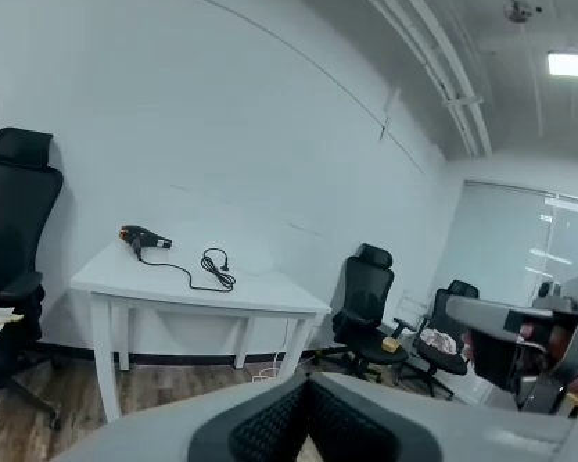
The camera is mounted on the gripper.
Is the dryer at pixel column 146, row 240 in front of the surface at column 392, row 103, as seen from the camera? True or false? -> True.
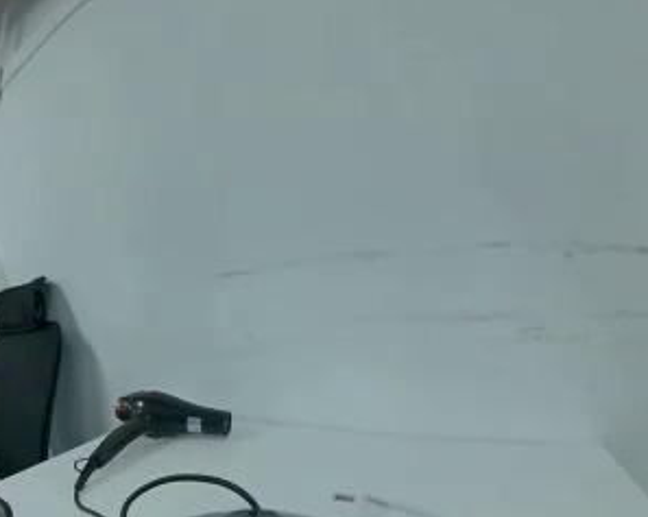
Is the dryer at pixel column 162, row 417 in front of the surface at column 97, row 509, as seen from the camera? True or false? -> False.
